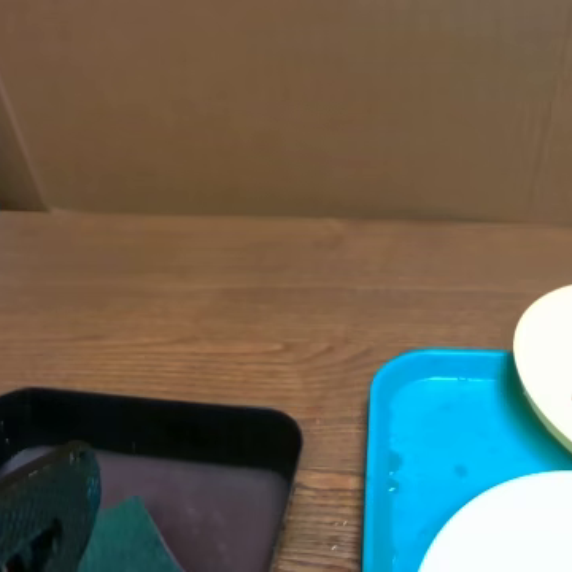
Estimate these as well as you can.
[request] Imagine wiping the image blank with a sideways stroke beginning at the right border. Does the tray @ column 459, row 437 vanish ahead of the centre point?
Options: no | yes
[reply] yes
[request] In a sideways sweep starting at the far right edge of the camera view, does the gripper line up with the green sponge @ column 127, row 545 before or after its current spot?
Options: before | after
[reply] after
[request] Suppose a grasp at the current spot misses the green sponge @ column 127, row 545. Seen from the camera, which side of the empty grasp is the green sponge @ column 127, row 545 on, left or right?
Options: right | left
[reply] left
